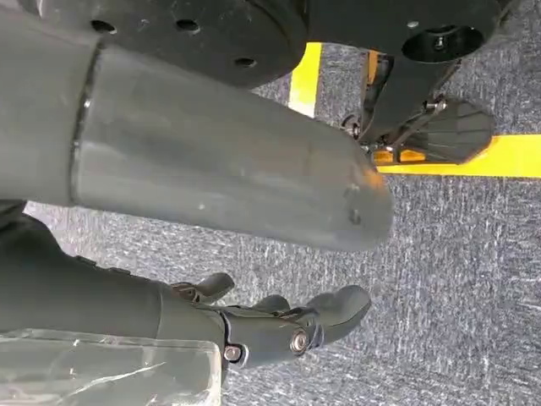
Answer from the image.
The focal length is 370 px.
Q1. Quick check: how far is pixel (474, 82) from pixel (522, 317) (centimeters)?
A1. about 35.7 cm

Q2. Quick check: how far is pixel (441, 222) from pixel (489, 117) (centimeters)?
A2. about 17.2 cm

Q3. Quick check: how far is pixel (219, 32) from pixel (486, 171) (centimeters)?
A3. about 53.3 cm

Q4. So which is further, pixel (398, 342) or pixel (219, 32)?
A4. pixel (398, 342)

